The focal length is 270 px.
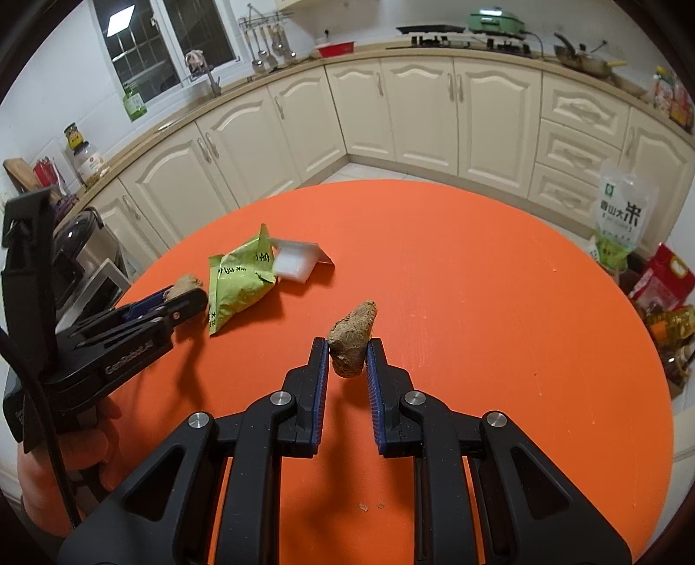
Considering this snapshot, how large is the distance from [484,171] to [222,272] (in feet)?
4.477

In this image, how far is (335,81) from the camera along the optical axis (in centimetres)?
126.5

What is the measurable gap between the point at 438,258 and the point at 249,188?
4.303 feet

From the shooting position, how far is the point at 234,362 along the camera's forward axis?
16.4 cm

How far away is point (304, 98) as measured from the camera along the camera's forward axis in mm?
1250

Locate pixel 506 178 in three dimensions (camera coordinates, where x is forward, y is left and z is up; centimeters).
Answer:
(108.2, -80.6, 50.6)

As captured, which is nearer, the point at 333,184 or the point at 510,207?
the point at 510,207

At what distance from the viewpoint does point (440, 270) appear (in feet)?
0.581

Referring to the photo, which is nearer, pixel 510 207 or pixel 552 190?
pixel 510 207

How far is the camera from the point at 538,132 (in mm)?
790

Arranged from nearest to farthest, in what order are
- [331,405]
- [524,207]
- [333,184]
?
1. [331,405]
2. [333,184]
3. [524,207]

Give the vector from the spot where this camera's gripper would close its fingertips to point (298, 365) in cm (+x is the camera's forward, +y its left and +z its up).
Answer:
(2.5, 2.9, -1.5)

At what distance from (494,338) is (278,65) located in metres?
2.169

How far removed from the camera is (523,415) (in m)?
0.105

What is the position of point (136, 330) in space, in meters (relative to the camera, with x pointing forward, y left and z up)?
(0.119, 0.120, -0.028)

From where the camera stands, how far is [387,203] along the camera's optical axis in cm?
23.6

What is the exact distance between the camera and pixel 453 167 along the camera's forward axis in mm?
1260

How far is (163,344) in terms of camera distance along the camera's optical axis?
133 mm

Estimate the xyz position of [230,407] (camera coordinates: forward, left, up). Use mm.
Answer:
(144, 71, -79)

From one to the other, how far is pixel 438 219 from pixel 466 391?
141 millimetres

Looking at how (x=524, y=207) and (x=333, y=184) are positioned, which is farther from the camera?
(x=524, y=207)

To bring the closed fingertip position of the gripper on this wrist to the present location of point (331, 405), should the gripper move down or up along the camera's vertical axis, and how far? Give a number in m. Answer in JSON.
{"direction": "down", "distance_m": 0.031}

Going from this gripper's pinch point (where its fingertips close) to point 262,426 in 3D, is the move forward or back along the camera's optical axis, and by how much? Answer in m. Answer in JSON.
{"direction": "back", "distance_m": 0.067}

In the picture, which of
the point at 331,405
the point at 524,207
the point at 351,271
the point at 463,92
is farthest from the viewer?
the point at 524,207

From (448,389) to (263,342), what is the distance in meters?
0.119

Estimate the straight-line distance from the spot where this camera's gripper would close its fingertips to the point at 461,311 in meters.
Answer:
0.078

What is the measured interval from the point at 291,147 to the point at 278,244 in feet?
4.526
